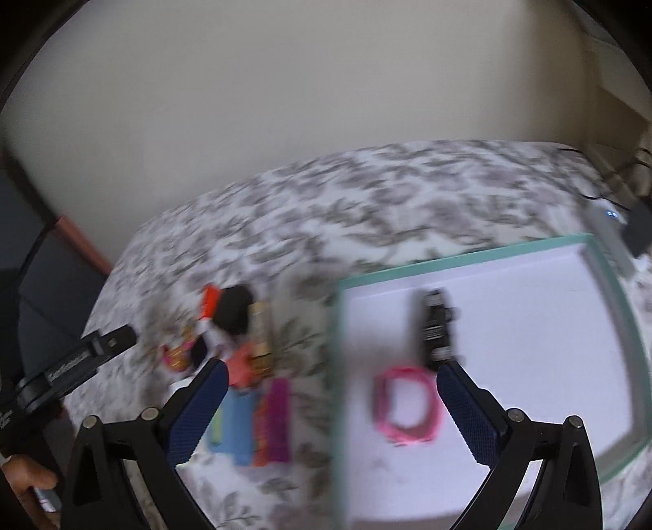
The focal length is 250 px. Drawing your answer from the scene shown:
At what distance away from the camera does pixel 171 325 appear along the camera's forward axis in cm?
32.8

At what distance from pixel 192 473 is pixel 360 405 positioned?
208 mm

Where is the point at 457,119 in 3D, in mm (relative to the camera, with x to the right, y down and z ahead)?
(233, -310, 343)

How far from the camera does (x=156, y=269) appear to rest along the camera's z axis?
45.1cm

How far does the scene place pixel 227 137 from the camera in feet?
1.506

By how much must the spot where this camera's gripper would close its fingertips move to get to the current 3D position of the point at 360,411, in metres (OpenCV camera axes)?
(0.023, 0.064, 0.056)

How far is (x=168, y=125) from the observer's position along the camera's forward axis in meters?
0.432

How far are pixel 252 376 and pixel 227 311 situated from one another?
0.256 feet

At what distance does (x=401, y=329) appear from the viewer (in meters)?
0.213

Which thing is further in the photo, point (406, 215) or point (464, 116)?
point (464, 116)

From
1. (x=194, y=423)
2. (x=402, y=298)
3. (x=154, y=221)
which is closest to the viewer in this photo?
(x=194, y=423)

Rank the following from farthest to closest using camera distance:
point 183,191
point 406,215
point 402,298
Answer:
point 183,191
point 406,215
point 402,298

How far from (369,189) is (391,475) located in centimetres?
34.2

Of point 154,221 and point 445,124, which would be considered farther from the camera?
point 154,221

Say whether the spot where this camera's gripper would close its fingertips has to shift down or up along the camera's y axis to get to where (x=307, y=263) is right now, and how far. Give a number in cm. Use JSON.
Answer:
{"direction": "up", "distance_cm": 6.5}

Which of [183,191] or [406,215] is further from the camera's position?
[183,191]

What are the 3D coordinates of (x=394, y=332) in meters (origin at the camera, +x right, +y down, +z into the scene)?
(0.056, 0.040, 0.214)

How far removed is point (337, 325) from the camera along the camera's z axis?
209 millimetres

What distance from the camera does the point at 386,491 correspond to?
0.462 ft

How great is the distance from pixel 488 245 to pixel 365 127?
12.76 inches

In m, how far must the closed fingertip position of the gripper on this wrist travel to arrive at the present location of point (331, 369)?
0.096

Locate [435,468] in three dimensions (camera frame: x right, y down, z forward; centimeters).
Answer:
(7.8, 13.5, 14.0)

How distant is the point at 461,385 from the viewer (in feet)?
0.276

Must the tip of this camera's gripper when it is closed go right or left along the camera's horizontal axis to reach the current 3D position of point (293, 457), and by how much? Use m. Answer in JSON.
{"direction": "left", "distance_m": 0.033}

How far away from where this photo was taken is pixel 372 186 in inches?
13.40

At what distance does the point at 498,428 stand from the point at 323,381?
17.2cm

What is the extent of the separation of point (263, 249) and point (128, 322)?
34.5 centimetres
